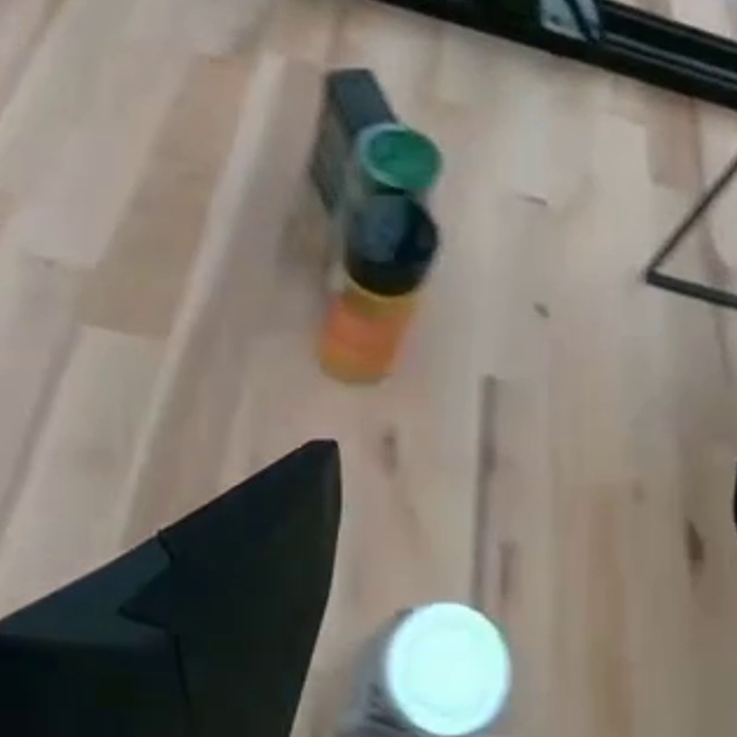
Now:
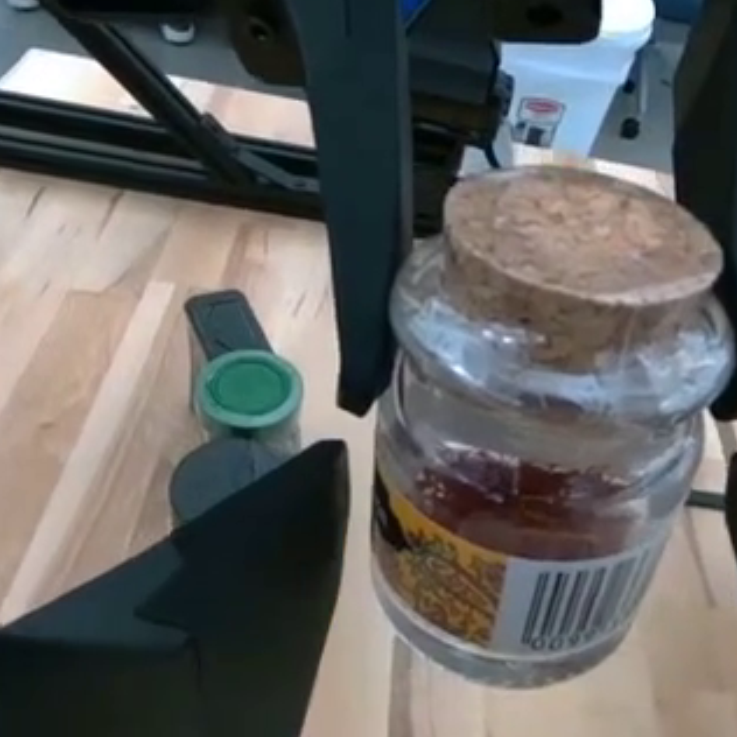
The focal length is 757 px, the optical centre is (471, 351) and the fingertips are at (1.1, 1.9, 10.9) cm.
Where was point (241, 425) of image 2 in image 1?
[397, 186]
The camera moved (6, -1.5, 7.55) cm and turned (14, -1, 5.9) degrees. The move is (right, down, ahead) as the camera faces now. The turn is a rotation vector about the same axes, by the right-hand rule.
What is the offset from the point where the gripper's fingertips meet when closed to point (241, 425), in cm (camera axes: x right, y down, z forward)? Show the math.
Same point in image 1: (397, 186)
Lens distortion: small
Without the rotation = (397, 186) rotated by (-14, 1, -5.9) degrees = (405, 381)
Disparity in x = 405 - 241 = 164 px
Pixels from centre = 405 - 471 = -66 px
Depth = (focal length × move right - pixels from centre × move ahead) / disparity = (757 × 6 - (-66) × 7.55) / 164 = (4542 - (-498.3)) / 164 = 5040.3 / 164 = 30.7 cm
Right of the camera = (x - centre x) × depth / focal length = (241 - 471) × 30.7 / 757 = -9.3 cm
Down from the camera = (y - centre y) × depth / focal length = (425 - 351) × 30.7 / 757 = 3.0 cm
Offset = (right, down, depth) - fingertips = (-9.3, 3.0, 30.7) - (1.1, 1.9, 10.9) = (-10.4, 1.1, 19.8) cm
Between the fingers? no
